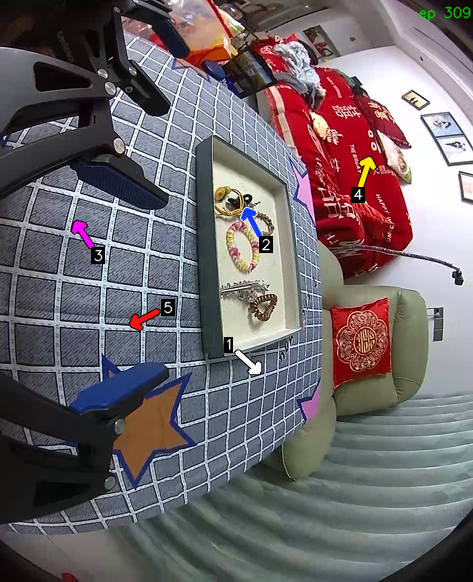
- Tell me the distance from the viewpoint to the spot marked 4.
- 130.2cm
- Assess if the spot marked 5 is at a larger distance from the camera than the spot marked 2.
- no
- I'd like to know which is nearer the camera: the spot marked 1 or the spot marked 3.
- the spot marked 3
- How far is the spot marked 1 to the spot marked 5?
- 22.0cm
